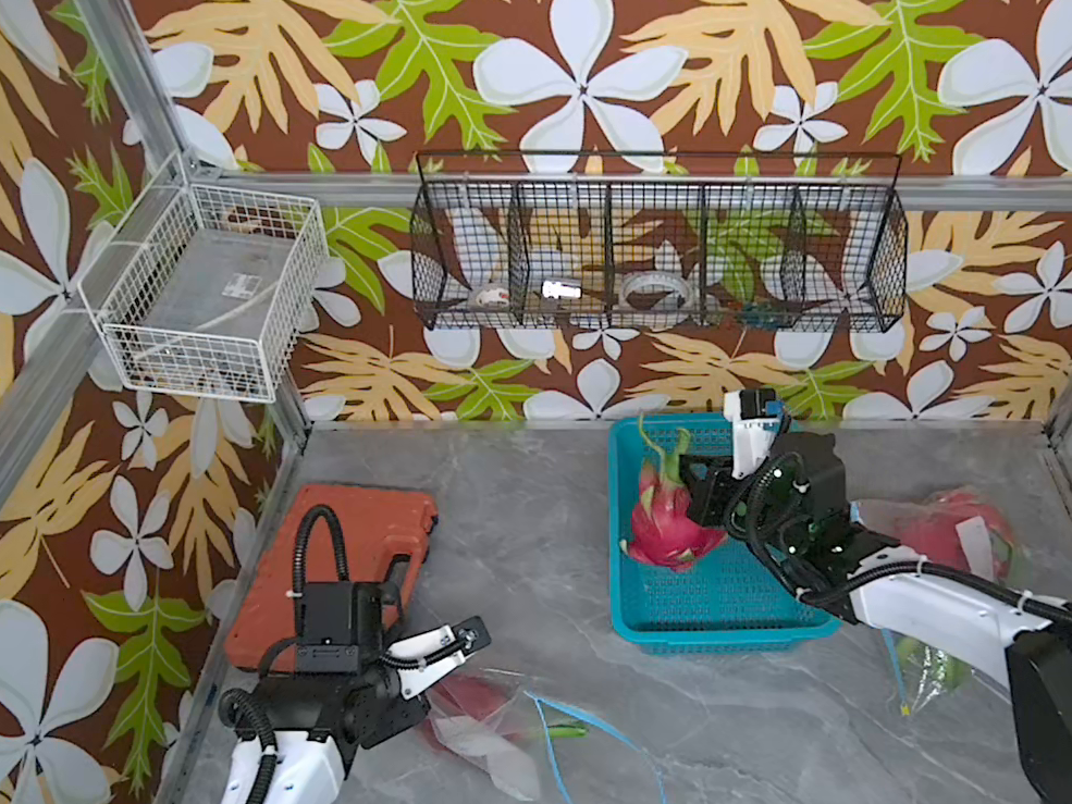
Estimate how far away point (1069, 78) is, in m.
0.858
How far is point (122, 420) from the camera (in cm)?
84.9
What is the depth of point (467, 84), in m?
0.863
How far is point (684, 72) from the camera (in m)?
0.849
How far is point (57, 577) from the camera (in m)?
0.751
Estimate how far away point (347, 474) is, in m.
1.185
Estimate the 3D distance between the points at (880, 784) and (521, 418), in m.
0.744
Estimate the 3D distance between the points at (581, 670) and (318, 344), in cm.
60.6
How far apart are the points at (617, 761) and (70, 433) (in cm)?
64.8
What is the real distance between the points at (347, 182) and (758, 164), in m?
0.486
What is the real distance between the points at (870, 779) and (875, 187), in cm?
67.4
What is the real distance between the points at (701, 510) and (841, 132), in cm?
46.8
